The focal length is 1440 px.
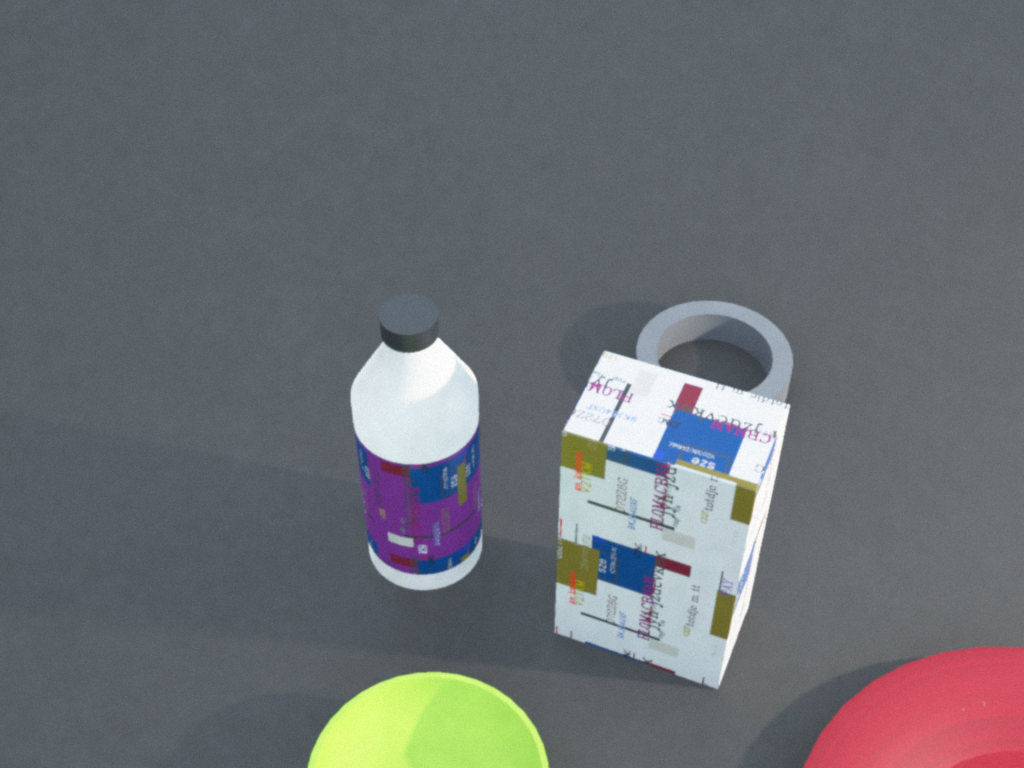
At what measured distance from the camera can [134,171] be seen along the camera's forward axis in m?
1.108

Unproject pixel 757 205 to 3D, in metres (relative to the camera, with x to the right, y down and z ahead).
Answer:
(0.185, -0.134, 1.079)

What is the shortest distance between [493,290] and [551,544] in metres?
0.226

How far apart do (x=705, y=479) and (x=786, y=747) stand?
0.186 meters

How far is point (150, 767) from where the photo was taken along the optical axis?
0.762 meters

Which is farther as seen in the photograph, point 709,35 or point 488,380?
point 709,35

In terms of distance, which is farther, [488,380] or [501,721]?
[488,380]

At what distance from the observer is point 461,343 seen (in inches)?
38.56

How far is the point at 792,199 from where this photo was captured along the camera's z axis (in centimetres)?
108.4

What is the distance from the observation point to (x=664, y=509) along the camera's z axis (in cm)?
70.3

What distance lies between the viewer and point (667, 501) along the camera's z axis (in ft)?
2.290

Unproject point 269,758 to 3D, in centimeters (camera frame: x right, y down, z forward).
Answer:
(-12.9, 20.0, 76.6)

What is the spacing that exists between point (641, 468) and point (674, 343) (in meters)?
0.298

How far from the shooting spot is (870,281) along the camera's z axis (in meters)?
1.022

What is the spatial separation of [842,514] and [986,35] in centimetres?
56.0

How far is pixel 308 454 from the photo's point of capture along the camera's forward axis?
91.2cm

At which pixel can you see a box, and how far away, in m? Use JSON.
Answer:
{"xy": [663, 514], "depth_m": 0.706}

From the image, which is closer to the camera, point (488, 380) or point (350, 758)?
point (350, 758)
